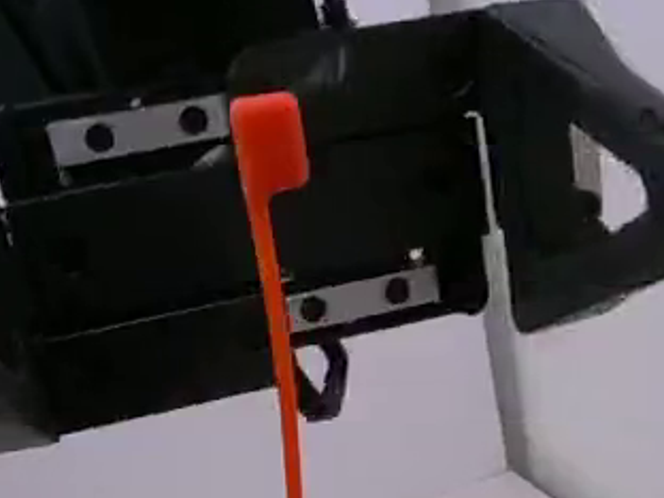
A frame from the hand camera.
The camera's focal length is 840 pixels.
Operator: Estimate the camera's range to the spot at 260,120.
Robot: I'd estimate 8 centimetres.
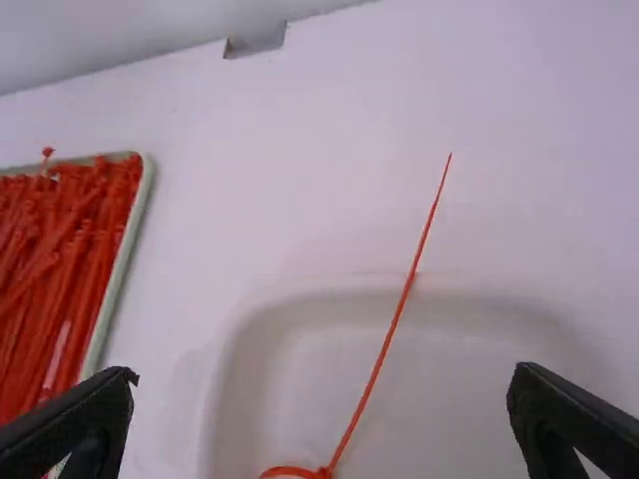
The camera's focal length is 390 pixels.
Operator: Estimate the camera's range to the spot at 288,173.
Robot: I'd estimate 30 centimetres.
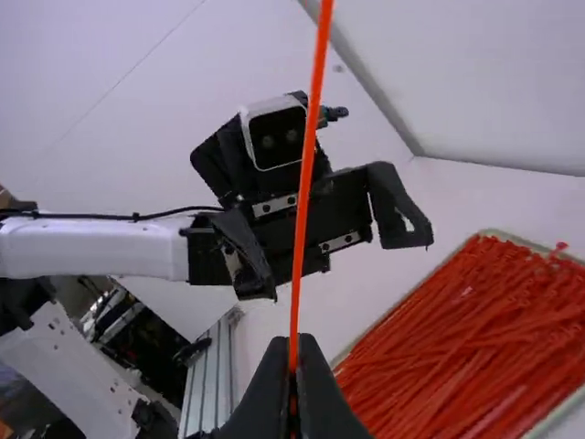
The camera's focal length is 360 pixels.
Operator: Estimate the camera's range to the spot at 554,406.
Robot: I'd estimate 32 centimetres.
